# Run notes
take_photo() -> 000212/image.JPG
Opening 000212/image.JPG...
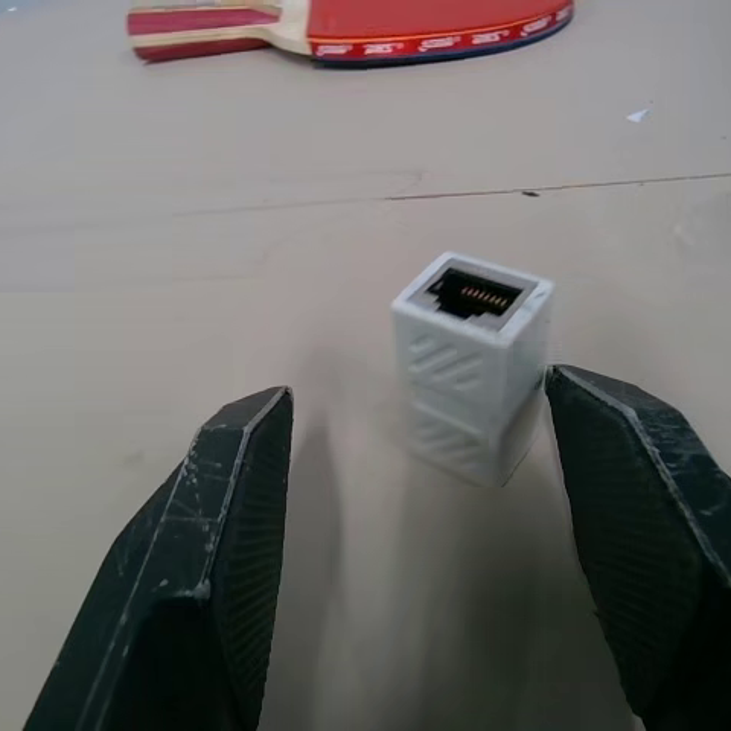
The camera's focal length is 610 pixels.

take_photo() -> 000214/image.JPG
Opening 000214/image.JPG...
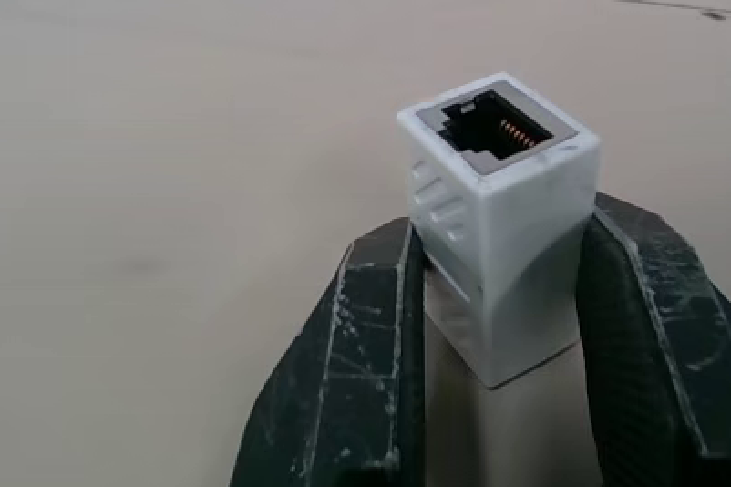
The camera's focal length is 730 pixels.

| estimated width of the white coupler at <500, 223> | 0.021 m |
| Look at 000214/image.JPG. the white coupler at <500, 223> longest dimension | 0.039 m |
